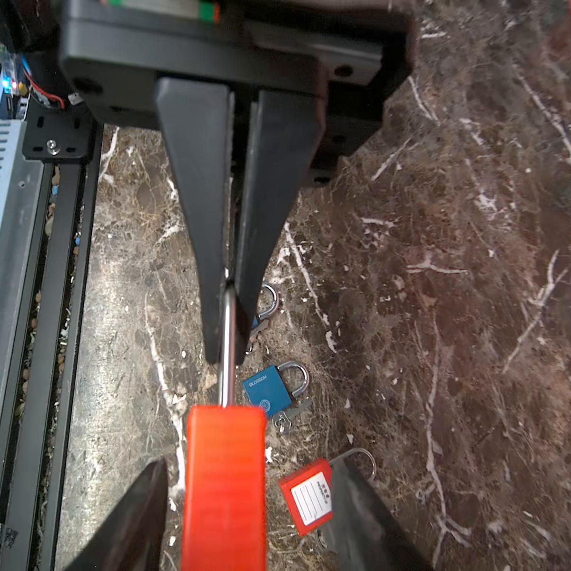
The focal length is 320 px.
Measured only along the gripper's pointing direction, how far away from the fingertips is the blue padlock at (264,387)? 16.6 centimeters
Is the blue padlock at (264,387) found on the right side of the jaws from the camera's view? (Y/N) Y
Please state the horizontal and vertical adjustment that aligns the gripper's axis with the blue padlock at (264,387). right 1.9 centimeters, down 11.8 centimeters
